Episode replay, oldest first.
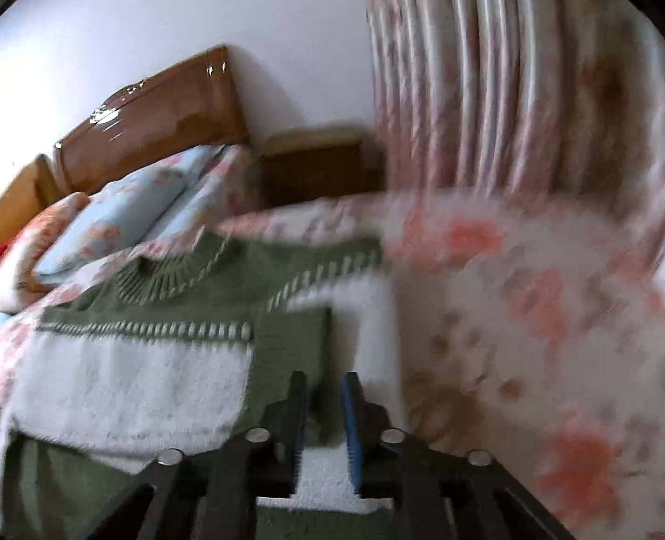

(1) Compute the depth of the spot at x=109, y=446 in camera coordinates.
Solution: About 4.5 inches.
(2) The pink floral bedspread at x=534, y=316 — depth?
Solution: It's roughly 6.8 inches from the lens.
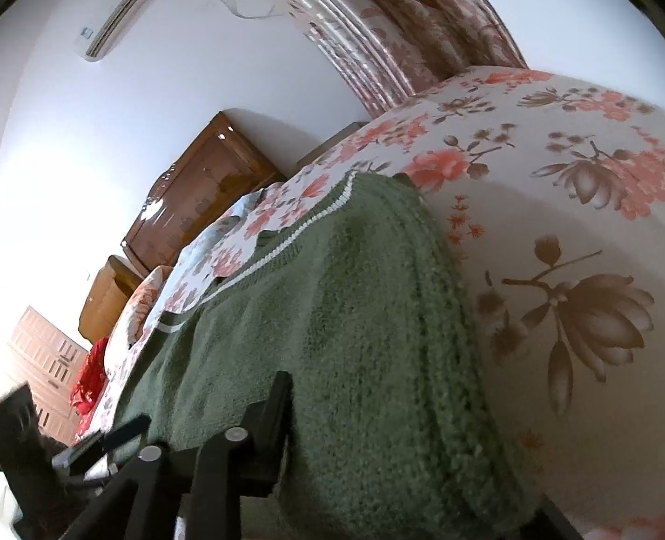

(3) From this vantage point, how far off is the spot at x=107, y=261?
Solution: I'd say 83.8 inches.
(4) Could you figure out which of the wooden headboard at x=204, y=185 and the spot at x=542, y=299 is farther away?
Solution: The farther one is the wooden headboard at x=204, y=185.
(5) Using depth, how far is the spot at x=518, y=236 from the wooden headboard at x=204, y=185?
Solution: Approximately 77.3 inches.
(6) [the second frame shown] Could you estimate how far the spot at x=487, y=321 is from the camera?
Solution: Roughly 4.3 inches.
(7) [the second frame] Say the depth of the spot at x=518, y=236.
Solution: Roughly 4.9 inches from the viewpoint.
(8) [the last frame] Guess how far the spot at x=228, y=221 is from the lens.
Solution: It's 52.4 inches away.
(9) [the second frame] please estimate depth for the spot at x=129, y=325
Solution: Depth: 45.9 inches.
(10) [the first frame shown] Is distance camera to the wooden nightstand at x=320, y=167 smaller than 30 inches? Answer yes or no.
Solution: no
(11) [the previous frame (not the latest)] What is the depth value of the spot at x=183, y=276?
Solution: Somewhere near 9.4 inches.
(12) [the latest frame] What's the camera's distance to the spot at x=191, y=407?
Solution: It's 6.5 inches away.
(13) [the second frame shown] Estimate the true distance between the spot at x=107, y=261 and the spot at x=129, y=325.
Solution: About 60.1 inches.
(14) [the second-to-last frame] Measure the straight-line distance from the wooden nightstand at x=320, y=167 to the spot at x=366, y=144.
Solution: About 9.3 inches, straight-line.
